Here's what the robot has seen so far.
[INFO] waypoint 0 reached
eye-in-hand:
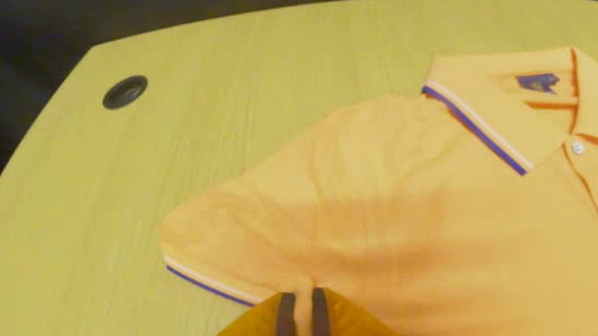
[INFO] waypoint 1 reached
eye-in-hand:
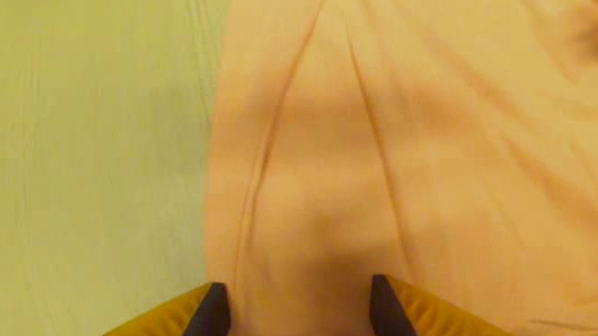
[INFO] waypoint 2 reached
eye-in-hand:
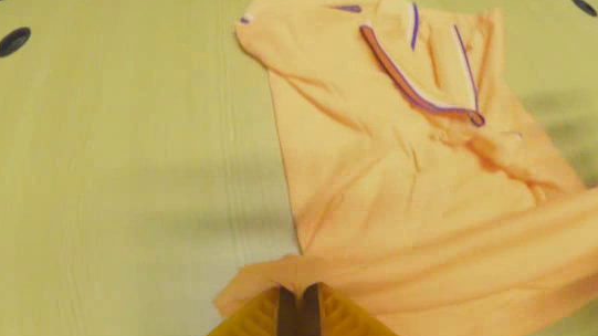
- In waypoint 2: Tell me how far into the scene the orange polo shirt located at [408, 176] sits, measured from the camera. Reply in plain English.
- Looks like 24.5 centimeters.
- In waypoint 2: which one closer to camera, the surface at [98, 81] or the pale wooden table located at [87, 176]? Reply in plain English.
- The pale wooden table located at [87, 176], it seems.
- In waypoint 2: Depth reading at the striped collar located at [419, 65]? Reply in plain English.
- 29.0 centimeters.
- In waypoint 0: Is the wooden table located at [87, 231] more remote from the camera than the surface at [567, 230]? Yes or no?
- yes
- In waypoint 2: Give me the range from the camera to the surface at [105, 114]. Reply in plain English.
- Its depth is about 27.4 centimeters.
